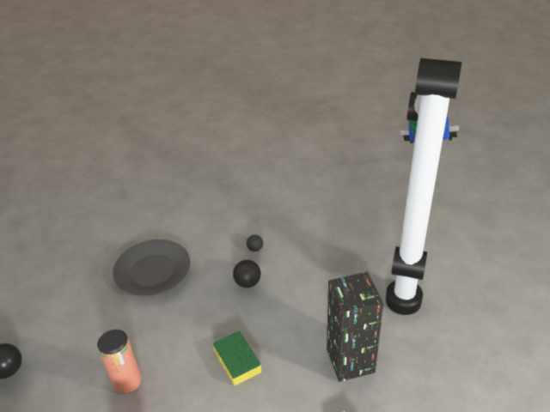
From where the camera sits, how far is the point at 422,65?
2.902ft

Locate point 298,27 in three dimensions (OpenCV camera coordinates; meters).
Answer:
(0.092, -0.698, 2.283)

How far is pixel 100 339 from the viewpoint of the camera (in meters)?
1.03

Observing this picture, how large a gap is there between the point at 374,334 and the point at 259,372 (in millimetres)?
240

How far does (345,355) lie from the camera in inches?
41.21

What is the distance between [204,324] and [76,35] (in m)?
1.57

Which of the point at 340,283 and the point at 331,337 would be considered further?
the point at 331,337

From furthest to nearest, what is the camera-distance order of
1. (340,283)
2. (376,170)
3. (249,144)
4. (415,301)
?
(249,144) → (376,170) → (415,301) → (340,283)

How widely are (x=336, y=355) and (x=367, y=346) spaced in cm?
6.4

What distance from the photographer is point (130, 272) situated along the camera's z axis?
1328 millimetres

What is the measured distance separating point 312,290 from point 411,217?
31.3 centimetres

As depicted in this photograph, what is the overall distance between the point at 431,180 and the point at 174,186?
77.6cm

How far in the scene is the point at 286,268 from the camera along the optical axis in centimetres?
132.3

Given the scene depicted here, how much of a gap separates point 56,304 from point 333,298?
634 millimetres

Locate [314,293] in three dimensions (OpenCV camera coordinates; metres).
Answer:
(0.086, 0.188, 1.265)

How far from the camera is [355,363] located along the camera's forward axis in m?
1.07

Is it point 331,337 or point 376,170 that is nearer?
point 331,337

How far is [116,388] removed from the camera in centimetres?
108.9

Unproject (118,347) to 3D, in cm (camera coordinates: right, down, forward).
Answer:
(-27.2, 24.6, 101.8)

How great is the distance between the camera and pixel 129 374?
3.497 feet

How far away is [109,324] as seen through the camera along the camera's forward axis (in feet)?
4.01

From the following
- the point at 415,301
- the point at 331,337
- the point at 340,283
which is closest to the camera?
the point at 340,283
